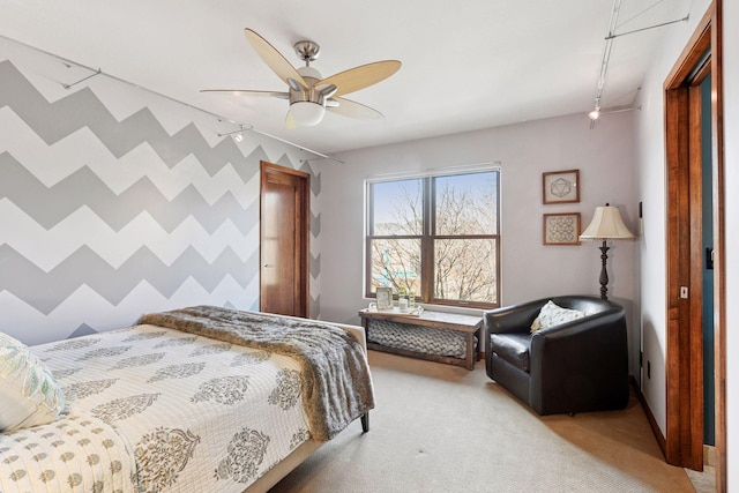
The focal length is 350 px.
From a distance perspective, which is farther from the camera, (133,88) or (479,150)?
(479,150)

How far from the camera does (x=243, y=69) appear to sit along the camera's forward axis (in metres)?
2.55

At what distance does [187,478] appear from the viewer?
4.08 feet

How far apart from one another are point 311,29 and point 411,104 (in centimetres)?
132

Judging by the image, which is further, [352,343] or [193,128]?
[193,128]

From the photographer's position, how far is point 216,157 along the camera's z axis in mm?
3533

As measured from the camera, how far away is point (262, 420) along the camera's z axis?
1555 mm

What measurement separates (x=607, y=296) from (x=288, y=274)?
357cm

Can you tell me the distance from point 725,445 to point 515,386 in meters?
1.61

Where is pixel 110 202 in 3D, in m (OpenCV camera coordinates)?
(-2.04, -0.35, 2.72)

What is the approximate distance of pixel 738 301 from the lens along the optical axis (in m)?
1.15

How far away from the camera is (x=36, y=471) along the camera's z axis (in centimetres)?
98

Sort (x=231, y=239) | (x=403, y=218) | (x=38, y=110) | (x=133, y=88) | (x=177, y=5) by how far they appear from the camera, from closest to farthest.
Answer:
(x=177, y=5), (x=38, y=110), (x=133, y=88), (x=231, y=239), (x=403, y=218)

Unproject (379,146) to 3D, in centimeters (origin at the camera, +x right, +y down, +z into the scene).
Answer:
(13, -130, 448)

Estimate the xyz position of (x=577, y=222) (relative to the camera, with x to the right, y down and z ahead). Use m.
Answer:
(2.03, -0.24, 3.37)

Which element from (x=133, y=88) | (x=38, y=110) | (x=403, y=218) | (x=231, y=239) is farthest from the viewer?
(x=403, y=218)

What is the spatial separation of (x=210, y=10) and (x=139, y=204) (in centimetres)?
174

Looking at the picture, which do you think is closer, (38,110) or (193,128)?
(38,110)

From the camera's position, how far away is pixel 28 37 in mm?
2158

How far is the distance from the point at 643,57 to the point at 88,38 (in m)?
3.66

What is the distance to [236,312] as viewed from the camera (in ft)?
9.32

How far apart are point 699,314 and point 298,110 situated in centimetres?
251

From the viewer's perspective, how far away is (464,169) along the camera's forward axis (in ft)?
13.0
